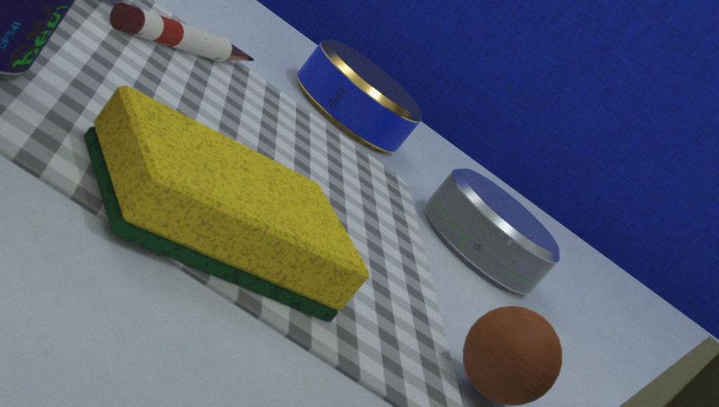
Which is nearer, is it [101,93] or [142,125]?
[142,125]

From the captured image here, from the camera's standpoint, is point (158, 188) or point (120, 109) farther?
point (120, 109)

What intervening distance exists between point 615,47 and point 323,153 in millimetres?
439

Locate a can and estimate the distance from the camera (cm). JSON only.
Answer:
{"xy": [491, 232], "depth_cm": 61.2}

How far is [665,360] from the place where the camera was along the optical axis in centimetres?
76.5

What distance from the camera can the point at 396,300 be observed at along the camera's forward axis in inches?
19.25

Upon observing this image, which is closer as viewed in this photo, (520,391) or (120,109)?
(120,109)

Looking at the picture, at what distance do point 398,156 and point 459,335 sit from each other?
0.24 meters

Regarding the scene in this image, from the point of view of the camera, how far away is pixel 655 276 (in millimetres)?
1040

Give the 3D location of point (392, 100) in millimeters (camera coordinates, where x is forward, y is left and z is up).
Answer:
(683, -22, 66)

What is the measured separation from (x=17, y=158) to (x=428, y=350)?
0.20m

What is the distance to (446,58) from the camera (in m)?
0.94

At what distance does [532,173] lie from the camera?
99.1 cm

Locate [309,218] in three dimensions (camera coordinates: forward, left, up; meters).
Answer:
(0.415, 0.019, -0.006)

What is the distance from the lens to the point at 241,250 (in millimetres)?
380

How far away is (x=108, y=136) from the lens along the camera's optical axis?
38.7 centimetres

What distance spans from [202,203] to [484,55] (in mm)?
620

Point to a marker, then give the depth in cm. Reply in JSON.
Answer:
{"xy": [174, 33], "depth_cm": 56.3}

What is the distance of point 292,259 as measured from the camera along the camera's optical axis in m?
0.39

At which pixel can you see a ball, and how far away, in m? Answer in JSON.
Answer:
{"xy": [512, 355], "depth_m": 0.441}
